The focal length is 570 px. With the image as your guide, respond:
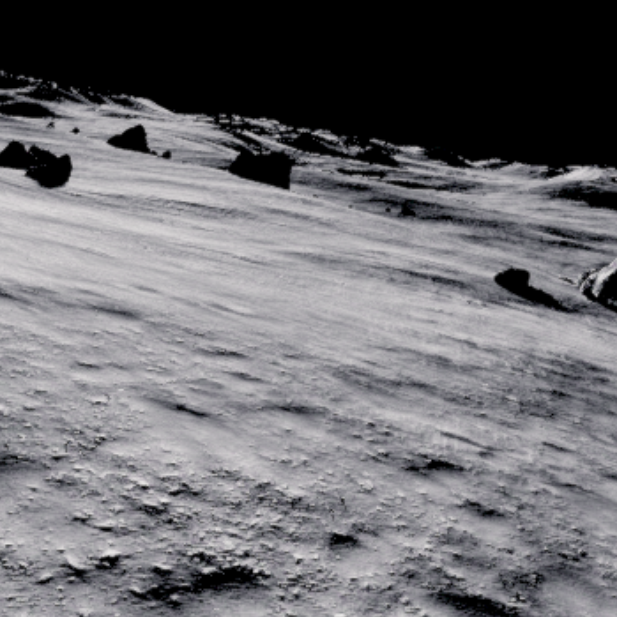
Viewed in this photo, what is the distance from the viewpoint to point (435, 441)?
853cm

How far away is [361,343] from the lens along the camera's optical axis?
46.1 feet

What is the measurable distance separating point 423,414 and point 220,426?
13.9 ft

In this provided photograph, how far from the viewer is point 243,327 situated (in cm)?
1211

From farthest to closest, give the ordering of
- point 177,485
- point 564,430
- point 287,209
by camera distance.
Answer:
1. point 287,209
2. point 564,430
3. point 177,485

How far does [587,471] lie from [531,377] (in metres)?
6.29

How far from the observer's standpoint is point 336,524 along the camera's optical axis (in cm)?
551

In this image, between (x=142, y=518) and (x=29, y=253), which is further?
(x=29, y=253)

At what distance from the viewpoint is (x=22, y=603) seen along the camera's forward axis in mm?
3538

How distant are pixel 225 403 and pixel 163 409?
100 centimetres

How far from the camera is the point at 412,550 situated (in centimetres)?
545

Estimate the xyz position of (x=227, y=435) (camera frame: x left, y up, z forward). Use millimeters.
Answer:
(946, -1532, 6690)

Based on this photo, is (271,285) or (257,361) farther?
(271,285)

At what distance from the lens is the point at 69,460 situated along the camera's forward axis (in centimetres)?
522

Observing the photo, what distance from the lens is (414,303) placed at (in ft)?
76.0

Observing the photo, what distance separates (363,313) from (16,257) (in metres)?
9.81

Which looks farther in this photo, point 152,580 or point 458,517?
point 458,517

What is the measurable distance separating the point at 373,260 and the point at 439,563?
29853 mm

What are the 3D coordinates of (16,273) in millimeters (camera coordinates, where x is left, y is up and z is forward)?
(5286, 553, 11197)

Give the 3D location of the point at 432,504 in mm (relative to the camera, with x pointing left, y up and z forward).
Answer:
(-1508, -2389, 6500)

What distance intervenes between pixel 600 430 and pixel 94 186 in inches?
1696

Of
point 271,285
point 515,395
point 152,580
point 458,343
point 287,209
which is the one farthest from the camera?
point 287,209

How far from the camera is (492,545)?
19.6 ft
